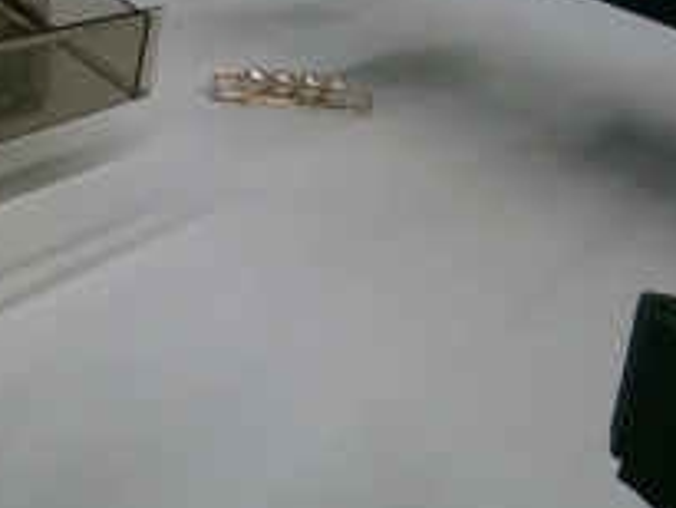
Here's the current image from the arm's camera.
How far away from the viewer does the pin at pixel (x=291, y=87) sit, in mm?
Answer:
328 millimeters
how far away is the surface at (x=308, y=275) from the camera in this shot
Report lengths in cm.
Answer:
24.0 centimeters
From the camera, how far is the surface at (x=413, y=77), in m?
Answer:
0.389 meters
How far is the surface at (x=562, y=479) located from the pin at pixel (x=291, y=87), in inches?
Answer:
7.9 inches
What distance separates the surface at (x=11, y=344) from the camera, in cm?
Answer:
17.9 centimeters
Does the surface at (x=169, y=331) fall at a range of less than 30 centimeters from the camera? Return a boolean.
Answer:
True
